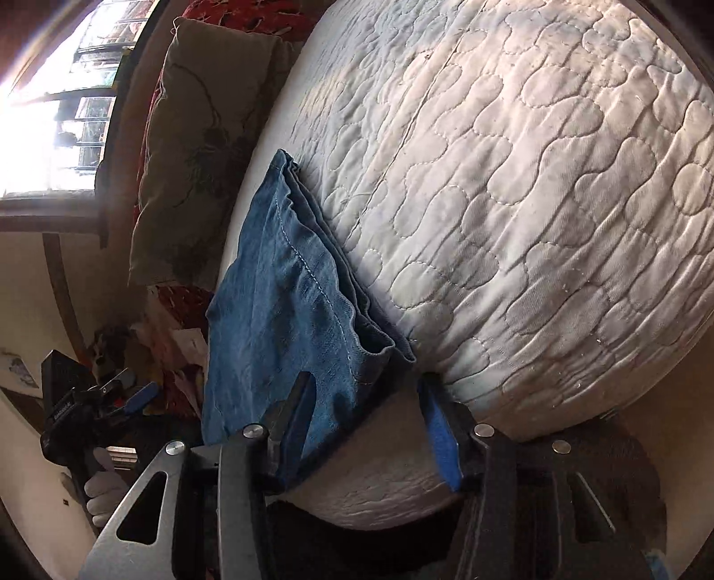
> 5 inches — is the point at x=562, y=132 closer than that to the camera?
yes
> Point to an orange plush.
I can't answer that: there isn't an orange plush in the photo.
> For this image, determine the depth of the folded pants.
6.4 inches
